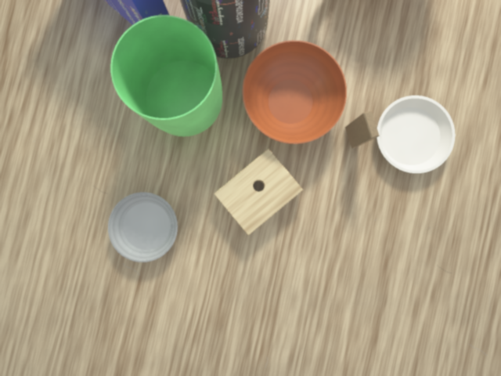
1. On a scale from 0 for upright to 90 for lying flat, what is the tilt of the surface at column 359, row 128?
0 degrees
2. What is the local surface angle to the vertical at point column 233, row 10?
0 degrees
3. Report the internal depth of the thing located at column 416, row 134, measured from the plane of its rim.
0.9 centimeters
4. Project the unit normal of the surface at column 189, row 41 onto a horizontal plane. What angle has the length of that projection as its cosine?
1 degree
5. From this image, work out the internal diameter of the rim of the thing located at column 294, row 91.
8.6 centimeters
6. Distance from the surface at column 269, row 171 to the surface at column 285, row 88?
8.2 centimeters
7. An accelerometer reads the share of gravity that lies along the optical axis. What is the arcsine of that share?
88 degrees
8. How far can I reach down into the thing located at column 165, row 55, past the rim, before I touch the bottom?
7.0 centimeters
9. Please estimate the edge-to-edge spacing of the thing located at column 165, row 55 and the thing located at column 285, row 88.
1.8 centimeters
